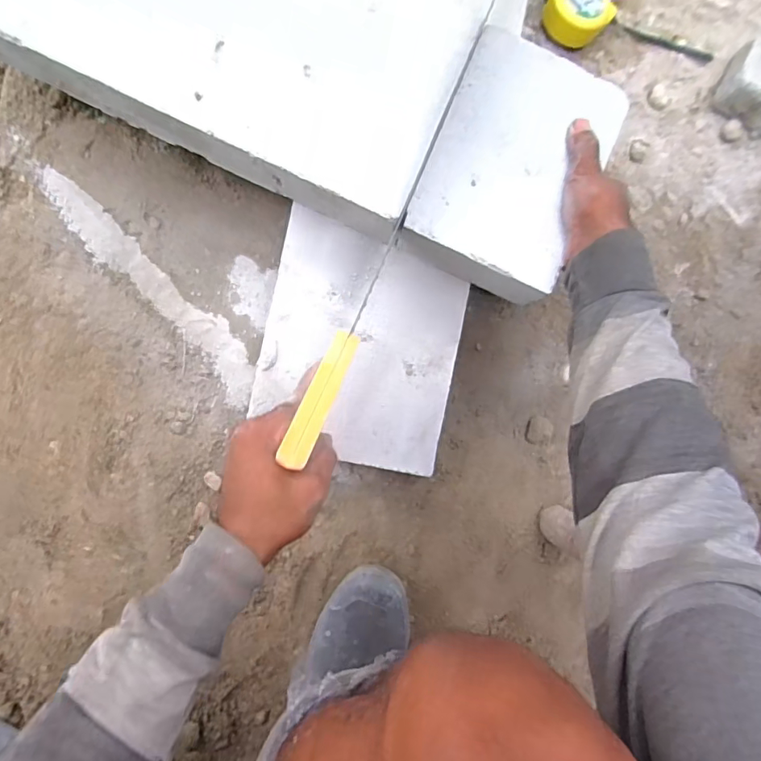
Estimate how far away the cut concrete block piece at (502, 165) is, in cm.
46.6
